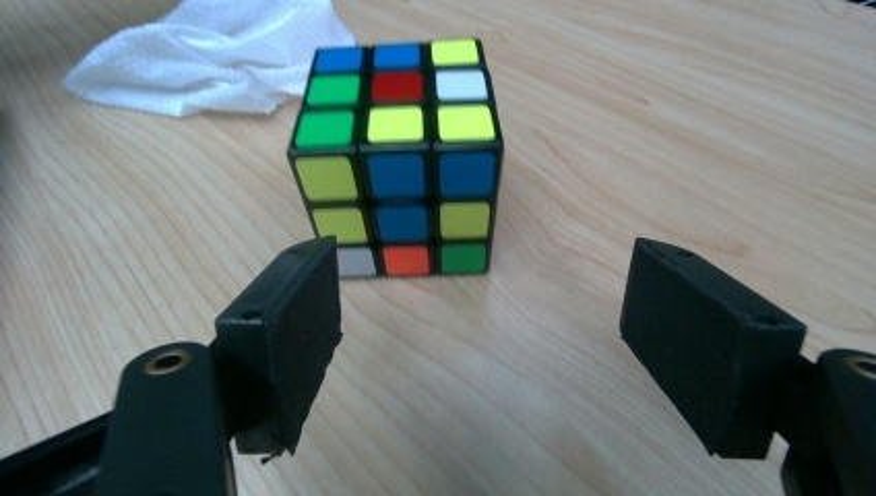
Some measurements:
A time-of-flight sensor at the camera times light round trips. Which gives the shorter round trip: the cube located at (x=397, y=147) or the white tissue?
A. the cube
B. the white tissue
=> A
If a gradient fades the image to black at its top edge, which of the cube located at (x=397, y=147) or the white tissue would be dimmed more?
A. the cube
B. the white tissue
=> B
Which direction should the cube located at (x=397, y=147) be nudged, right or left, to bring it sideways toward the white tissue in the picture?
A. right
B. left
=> B
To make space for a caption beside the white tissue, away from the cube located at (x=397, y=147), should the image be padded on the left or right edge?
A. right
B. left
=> B
